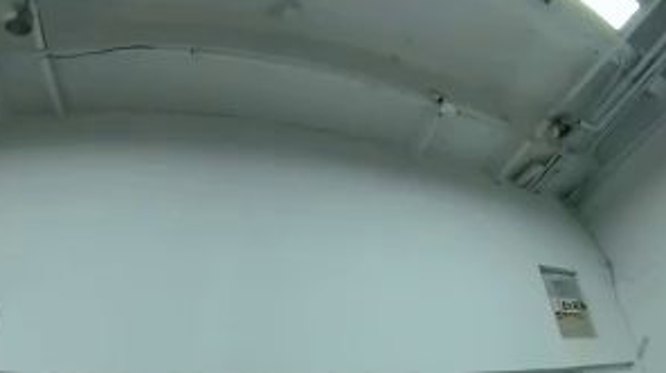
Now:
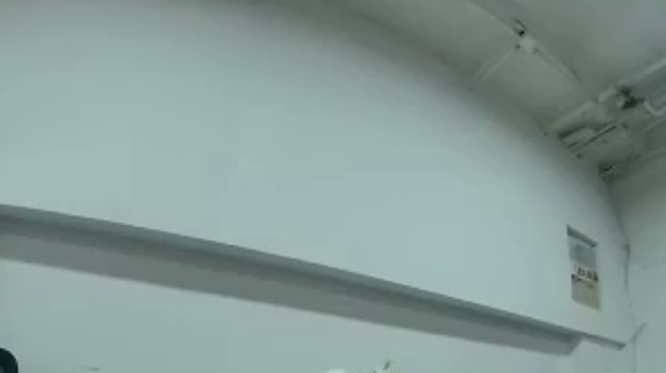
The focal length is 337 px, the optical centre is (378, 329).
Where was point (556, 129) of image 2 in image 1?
[506, 174]
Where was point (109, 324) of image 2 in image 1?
out of view
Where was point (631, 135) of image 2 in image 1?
[580, 157]
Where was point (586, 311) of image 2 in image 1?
[581, 343]
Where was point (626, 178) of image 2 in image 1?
[589, 198]
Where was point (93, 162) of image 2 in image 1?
[80, 324]
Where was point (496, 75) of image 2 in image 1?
[433, 143]
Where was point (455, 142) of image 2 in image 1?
[407, 222]
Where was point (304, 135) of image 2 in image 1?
[261, 259]
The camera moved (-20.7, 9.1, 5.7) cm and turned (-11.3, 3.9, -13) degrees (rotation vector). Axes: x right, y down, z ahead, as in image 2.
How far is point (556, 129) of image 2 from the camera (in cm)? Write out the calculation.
Match in image 1: (506, 174)
Lens distortion: too large to triangulate
Depth ≈ 219.5 cm
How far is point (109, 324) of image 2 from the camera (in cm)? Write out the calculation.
Match in image 1: out of view, so can't triangulate
Depth ≈ 104.3 cm
